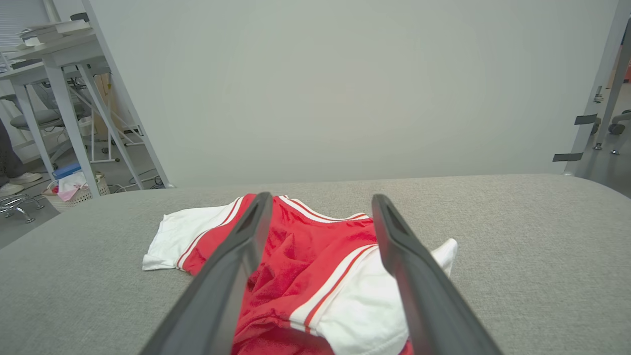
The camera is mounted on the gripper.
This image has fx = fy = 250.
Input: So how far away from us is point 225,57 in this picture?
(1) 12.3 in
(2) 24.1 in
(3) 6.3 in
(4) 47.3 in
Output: 2
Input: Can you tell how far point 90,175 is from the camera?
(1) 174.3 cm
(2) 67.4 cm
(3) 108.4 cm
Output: 3
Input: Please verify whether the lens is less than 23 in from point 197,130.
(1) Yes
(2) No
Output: 2
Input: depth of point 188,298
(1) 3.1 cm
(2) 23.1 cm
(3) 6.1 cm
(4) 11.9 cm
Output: 3
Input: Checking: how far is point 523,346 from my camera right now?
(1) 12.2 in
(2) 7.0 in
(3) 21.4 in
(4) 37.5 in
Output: 2
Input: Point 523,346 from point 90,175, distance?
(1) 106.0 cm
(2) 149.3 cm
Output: 2
